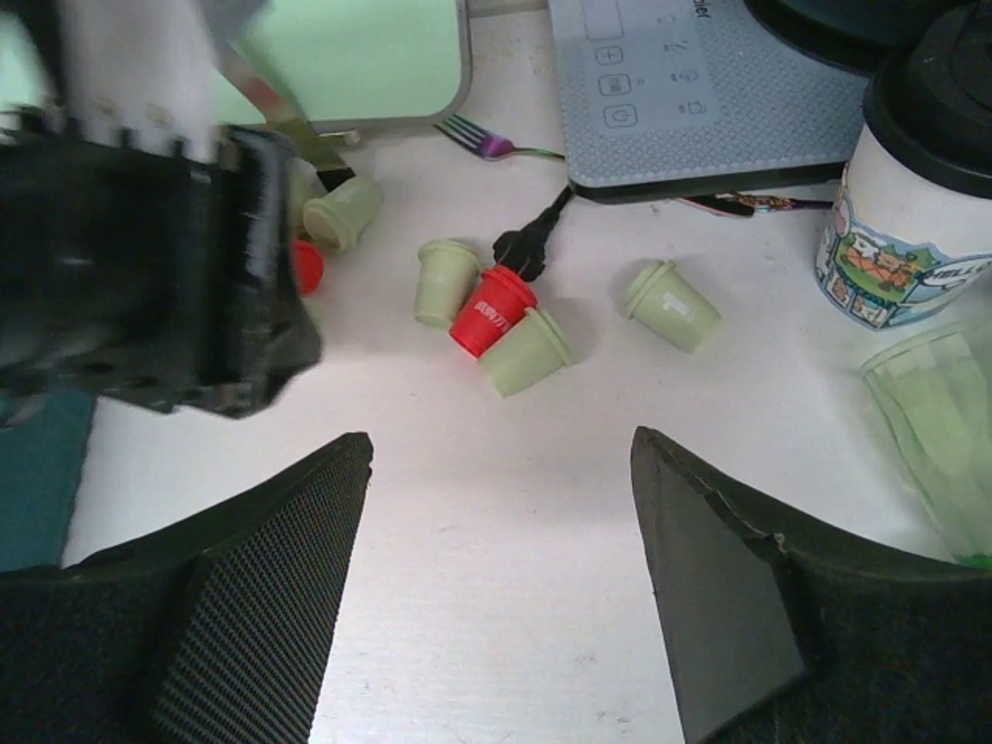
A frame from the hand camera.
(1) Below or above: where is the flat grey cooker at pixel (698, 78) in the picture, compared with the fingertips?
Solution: Above.
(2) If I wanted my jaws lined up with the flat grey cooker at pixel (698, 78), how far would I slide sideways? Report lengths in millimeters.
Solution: 113 millimetres to the right.
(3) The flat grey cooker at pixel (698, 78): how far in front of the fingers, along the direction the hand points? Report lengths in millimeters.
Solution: About 254 millimetres.
